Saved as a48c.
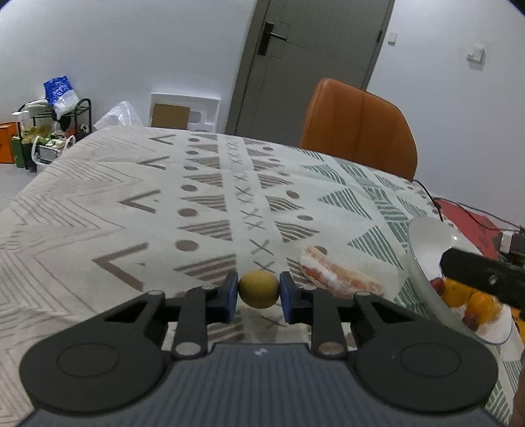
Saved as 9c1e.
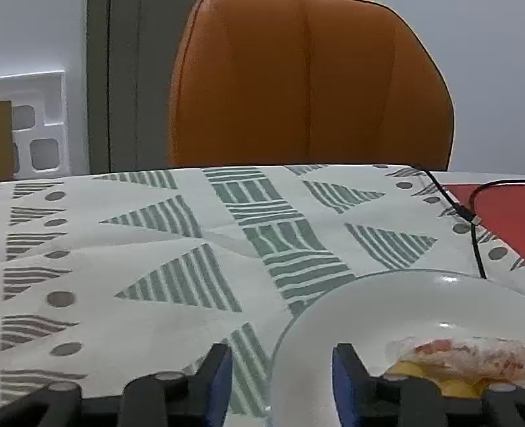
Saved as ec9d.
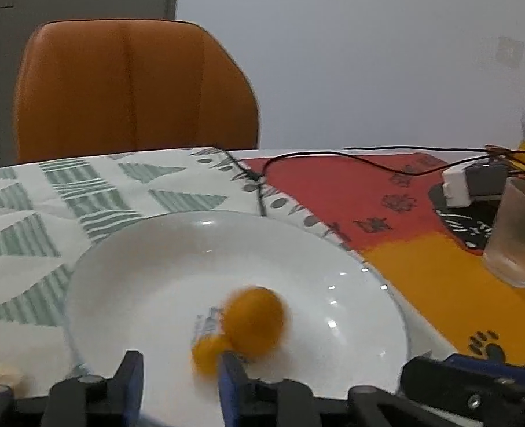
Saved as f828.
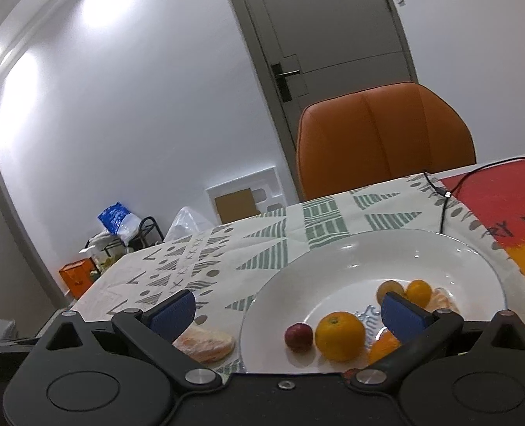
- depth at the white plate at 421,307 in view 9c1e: 280 millimetres.
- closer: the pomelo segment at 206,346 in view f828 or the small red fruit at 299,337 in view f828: The small red fruit.
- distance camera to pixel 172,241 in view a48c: 193 millimetres.
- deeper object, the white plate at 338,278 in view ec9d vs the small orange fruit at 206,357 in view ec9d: The white plate.
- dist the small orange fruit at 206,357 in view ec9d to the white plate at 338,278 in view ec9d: 123 millimetres.
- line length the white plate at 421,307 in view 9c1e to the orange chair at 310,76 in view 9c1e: 544 millimetres.
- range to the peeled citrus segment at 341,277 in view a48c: 192 millimetres.
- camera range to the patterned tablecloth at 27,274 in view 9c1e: 305 millimetres.
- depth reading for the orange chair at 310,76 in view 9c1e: 751 millimetres.
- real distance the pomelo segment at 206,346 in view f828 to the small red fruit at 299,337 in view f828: 92 millimetres.
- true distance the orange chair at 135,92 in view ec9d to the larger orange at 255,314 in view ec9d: 643 millimetres.
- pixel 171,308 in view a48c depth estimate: 90 millimetres.
